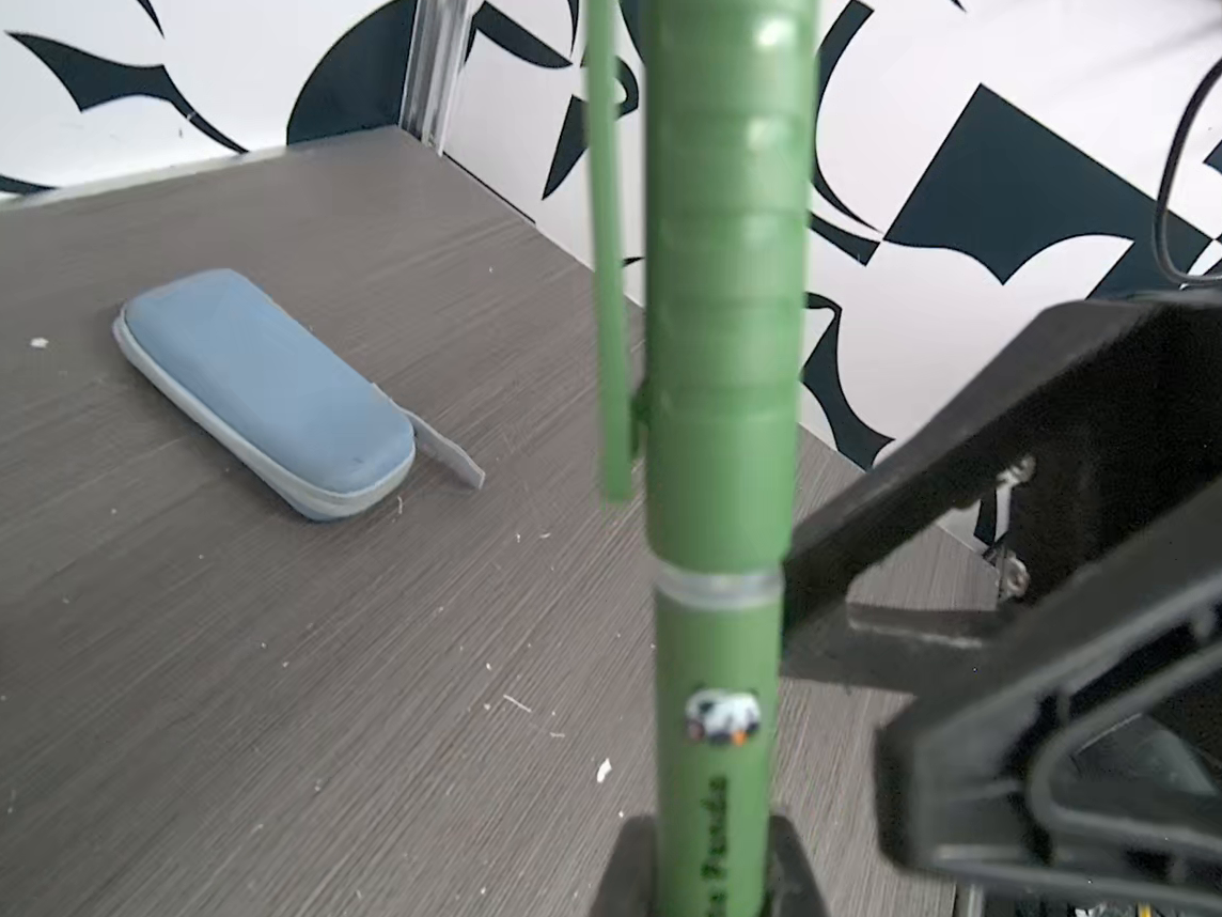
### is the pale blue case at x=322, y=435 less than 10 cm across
Yes.

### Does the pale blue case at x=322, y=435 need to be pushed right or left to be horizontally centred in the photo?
Right.

